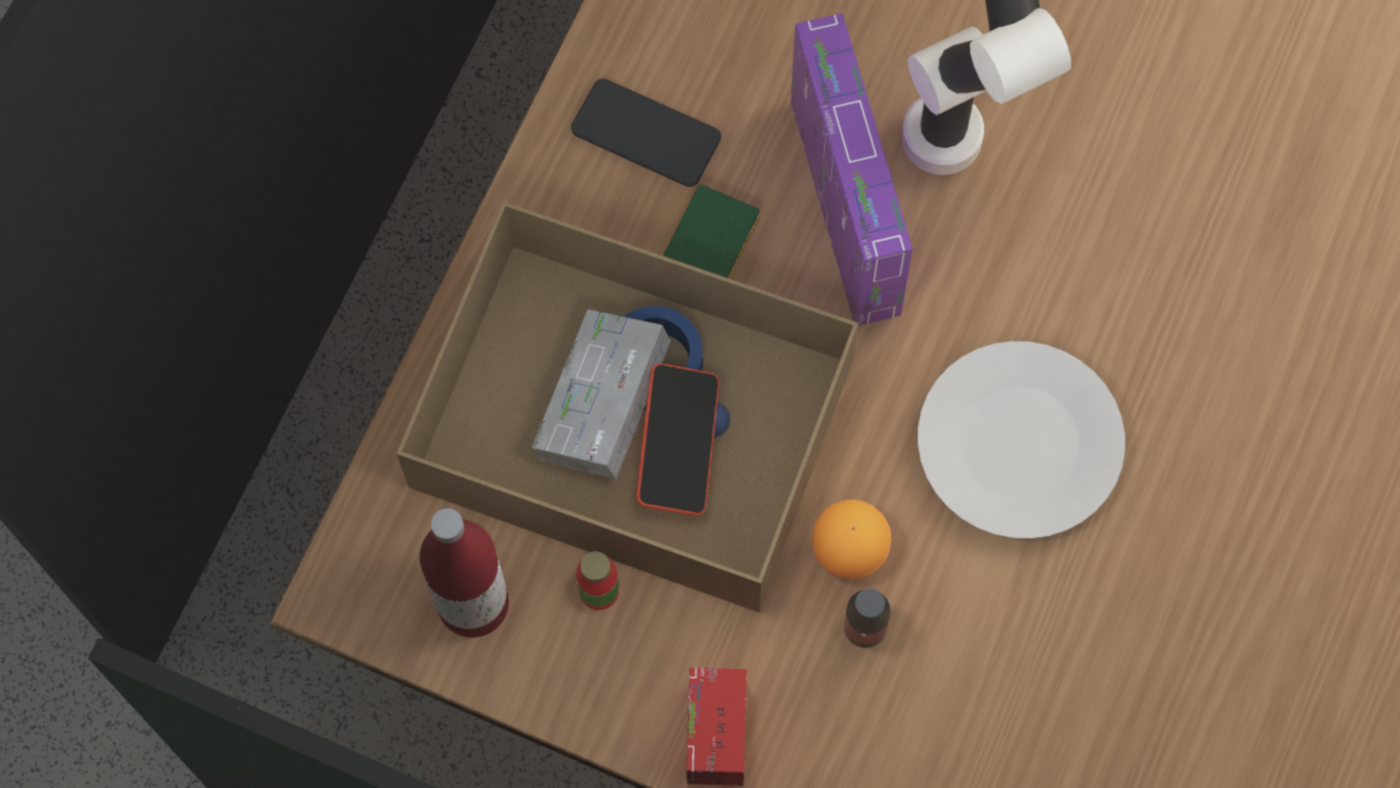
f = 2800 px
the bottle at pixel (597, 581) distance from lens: 2.87 m.
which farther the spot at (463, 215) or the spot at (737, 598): The spot at (463, 215).
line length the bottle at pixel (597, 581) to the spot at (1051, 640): 0.48 m.
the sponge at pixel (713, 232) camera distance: 3.06 m.
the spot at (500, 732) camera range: 3.69 m.
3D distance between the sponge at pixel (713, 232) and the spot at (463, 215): 0.94 m.
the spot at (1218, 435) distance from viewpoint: 3.01 m.
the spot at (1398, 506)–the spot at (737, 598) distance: 0.71 m.
